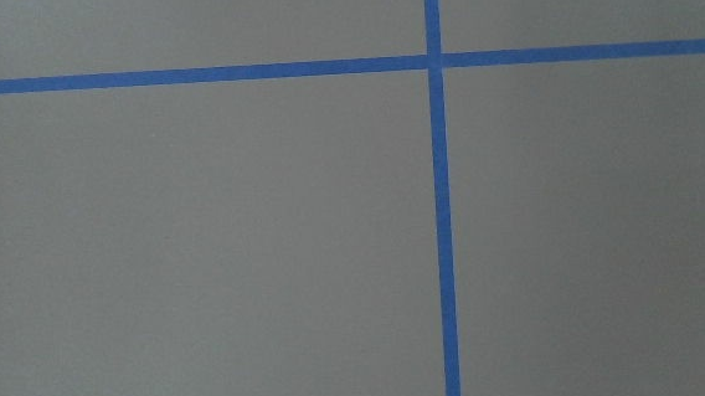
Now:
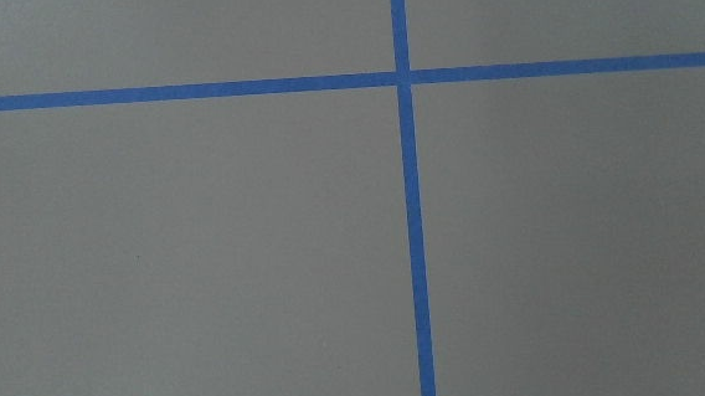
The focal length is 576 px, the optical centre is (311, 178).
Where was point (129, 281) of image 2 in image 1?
[159, 261]
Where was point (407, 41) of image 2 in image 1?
[439, 24]
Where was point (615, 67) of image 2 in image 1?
[652, 53]
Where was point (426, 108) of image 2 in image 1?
[457, 93]
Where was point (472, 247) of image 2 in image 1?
[500, 234]
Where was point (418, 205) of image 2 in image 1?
[447, 191]
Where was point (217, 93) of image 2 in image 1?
[247, 76]
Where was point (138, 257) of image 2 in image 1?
[167, 238]
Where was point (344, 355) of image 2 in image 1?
[370, 339]
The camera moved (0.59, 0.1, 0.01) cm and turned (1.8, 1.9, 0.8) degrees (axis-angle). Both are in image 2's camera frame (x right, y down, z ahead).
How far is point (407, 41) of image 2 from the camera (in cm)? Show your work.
In image 1: (439, 24)
Lens distortion: small
Corrected for the turn = (439, 24) rotated by (-1.8, -1.9, -0.8) degrees = (416, 43)
Parallax in x = 416 - 407 = 9 px, too small to triangulate
Depth ≈ 40.2 cm
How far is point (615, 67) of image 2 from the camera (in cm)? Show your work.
In image 1: (652, 53)
Lens distortion: small
Corrected for the turn = (652, 53) rotated by (-1.8, -1.9, -0.8) degrees = (623, 69)
Parallax in x = 623 - 615 = 8 px, too small to triangulate
Depth ≈ 40.2 cm
